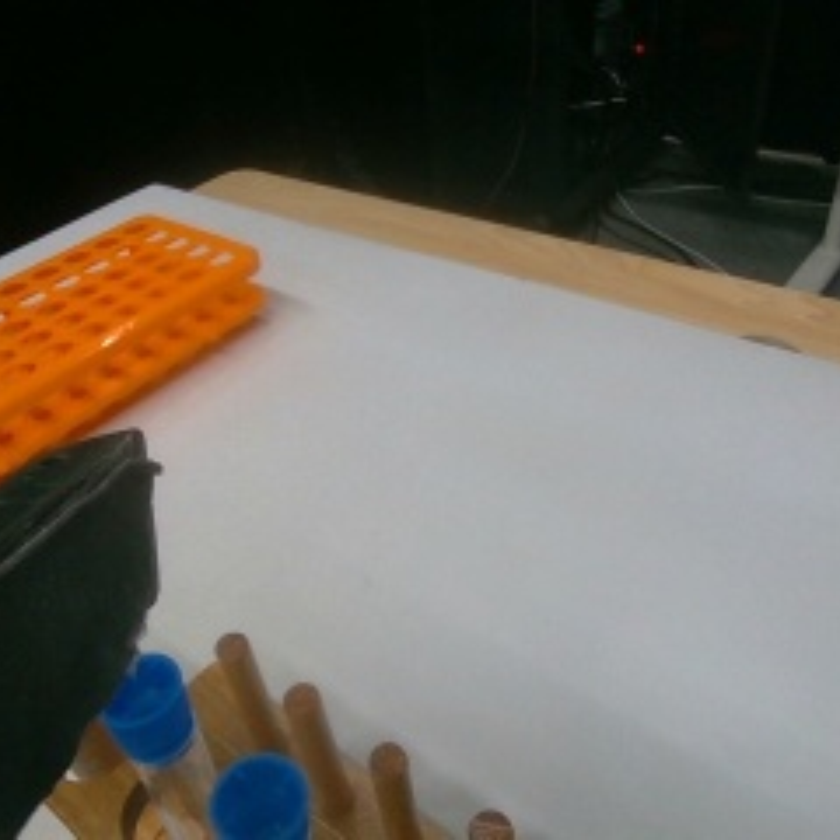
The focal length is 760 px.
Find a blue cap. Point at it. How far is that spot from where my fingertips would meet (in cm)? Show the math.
Where the fingertips would meet: at (492, 463), depth ≈ 11.2 cm
Blue cap: at (260, 796), depth ≈ 12.8 cm
Ahead = object depth − fingertip depth = 12.8 − 11.2 = 1.6 cm
Right of the fingertips ≈ -3.8 cm
Down from the fingertips ≈ 5.7 cm
Distance = √(ahead² + right² + down²) = √(1.6² + (-3.8)² + 5.7²) = 7.0 cm
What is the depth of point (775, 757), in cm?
24.6
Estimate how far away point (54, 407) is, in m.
0.401
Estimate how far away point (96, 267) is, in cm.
47.6
